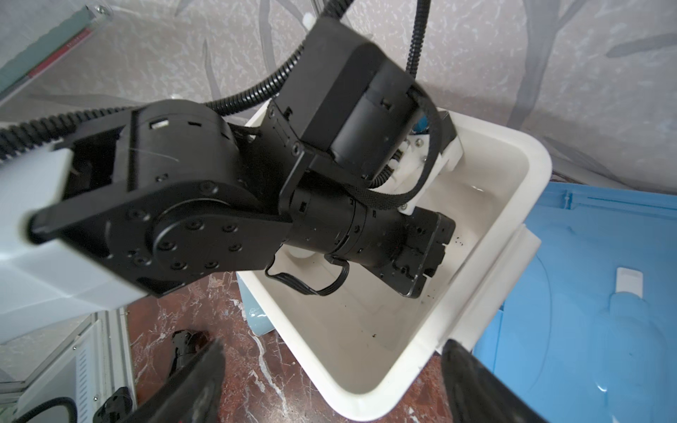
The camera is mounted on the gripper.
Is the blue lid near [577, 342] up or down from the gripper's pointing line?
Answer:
down
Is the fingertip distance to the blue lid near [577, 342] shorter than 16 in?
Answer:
yes
